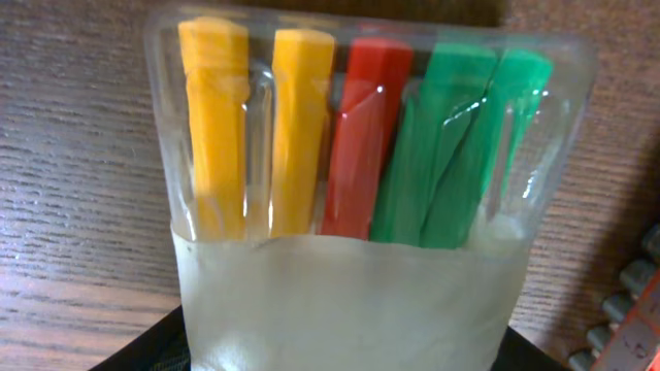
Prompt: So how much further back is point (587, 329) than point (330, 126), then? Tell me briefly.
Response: Relative to the camera, point (587, 329) is deeper than point (330, 126) by 0.045 m.

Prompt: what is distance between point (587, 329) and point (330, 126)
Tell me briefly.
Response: A string stretched from point (587, 329) to point (330, 126) would measure 0.112 m.

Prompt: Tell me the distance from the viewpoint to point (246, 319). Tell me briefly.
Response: The distance between the lens and point (246, 319) is 0.061 m.

